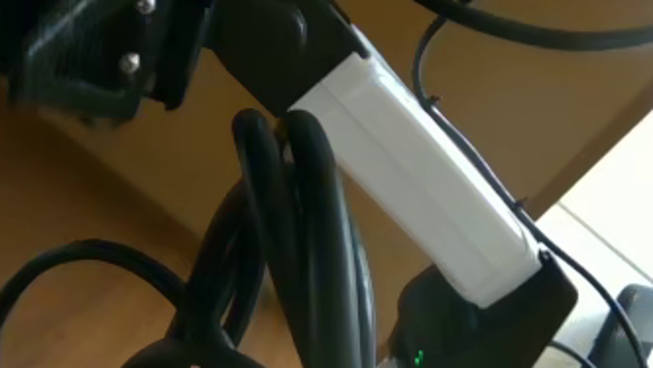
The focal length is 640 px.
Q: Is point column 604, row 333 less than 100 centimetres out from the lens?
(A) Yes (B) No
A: B
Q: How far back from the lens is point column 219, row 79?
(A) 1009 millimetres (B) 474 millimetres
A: A
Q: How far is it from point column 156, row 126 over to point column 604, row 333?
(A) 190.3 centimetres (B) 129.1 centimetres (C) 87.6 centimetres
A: A
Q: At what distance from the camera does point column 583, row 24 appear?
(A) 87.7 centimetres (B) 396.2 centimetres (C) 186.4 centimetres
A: A
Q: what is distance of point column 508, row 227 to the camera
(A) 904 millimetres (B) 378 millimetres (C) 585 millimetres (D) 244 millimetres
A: B
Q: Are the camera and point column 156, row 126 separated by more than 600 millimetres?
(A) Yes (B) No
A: A
